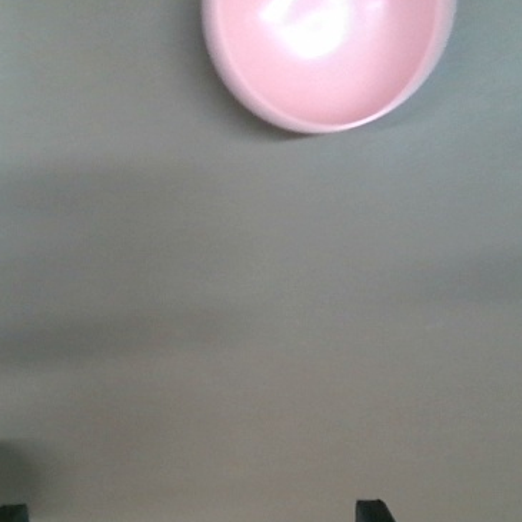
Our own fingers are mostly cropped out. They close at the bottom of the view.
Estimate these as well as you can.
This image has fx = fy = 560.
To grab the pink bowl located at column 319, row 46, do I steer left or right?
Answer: Right
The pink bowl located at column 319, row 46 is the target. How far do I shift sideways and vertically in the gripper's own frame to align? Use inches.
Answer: 2.7 inches to the right, 8.0 inches up
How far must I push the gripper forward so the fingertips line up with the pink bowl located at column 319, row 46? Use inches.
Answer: 8.3 inches
